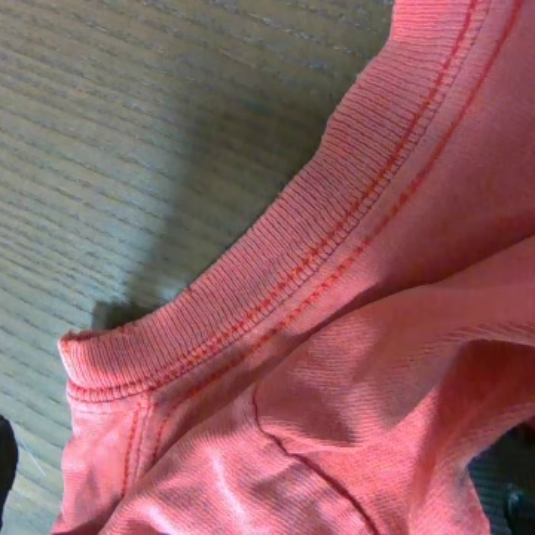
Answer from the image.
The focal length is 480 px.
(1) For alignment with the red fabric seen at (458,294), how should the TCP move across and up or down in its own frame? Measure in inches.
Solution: Shift 1.7in to the right and 1.0in up.
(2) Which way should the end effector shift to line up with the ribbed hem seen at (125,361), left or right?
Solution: Left, as far as I can tell.
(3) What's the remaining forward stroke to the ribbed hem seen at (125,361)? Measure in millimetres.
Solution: 28mm ahead.
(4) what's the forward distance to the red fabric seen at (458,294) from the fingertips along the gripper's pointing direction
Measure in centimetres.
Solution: Estimated 1.4cm.
